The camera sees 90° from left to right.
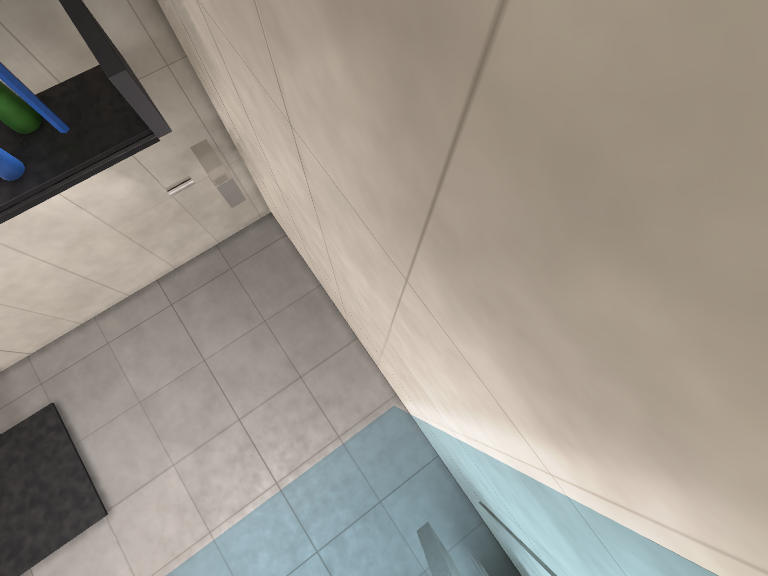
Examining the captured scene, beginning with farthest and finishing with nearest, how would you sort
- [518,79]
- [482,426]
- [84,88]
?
[84,88] > [482,426] > [518,79]

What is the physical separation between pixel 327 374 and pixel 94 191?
55.22 inches

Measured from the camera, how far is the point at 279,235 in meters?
2.45

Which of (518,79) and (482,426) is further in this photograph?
(482,426)

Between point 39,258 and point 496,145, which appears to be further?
point 39,258

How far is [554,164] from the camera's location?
0.583 ft

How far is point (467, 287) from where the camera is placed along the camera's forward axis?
1.166ft

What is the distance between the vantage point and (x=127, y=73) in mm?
821

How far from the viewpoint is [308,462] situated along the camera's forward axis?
6.947 feet

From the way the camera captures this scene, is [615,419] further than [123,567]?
No

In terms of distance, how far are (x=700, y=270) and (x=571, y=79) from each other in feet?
0.28

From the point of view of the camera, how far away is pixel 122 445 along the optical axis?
82.78 inches

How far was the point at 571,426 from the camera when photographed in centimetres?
33.5

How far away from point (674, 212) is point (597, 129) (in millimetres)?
42

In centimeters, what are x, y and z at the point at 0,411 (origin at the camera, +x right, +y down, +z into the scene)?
(-210.5, 67.8, 212.2)

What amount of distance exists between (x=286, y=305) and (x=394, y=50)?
7.219 ft

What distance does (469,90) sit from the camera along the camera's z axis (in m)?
0.20

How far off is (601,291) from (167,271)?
8.453 ft

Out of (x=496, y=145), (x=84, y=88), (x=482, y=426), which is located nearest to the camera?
(x=496, y=145)

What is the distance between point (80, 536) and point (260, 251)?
1.75 m

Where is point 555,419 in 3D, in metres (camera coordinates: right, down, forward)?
(0.158, 0.121, 0.357)

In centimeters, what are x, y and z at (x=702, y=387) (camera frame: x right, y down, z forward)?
(14.7, 4.6, 17.9)

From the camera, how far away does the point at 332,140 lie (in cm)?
45.1
